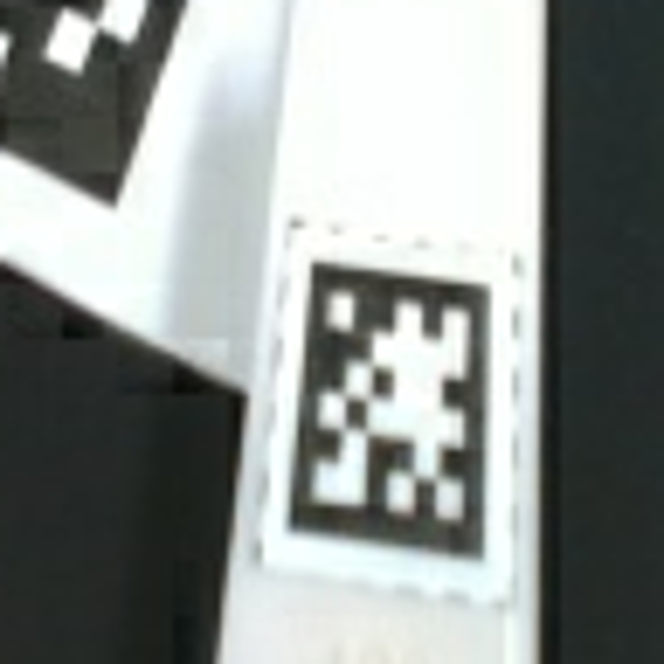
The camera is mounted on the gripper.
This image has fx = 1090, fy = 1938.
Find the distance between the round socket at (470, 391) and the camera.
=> Not found
